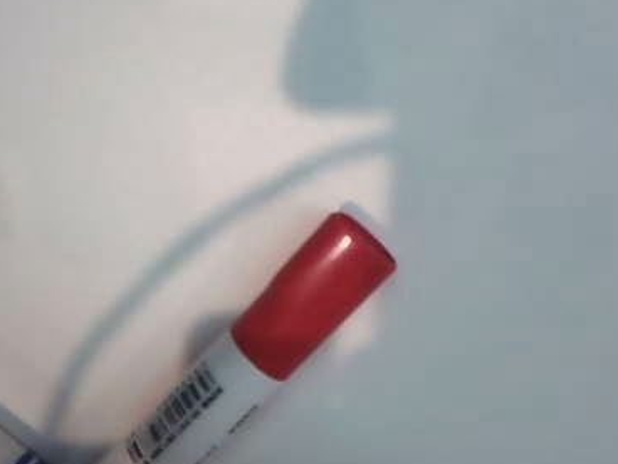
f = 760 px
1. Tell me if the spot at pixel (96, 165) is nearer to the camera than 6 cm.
no
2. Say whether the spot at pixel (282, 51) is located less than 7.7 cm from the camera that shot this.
no
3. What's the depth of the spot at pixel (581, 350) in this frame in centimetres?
Close to 14.9 cm.
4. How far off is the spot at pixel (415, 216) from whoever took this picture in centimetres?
About 14.7 cm.
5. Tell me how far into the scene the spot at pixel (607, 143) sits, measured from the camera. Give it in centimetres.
14.2 cm or so.
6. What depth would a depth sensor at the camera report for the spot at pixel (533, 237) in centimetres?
About 14.6 cm from the camera.
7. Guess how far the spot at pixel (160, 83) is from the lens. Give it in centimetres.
Roughly 14.7 cm.
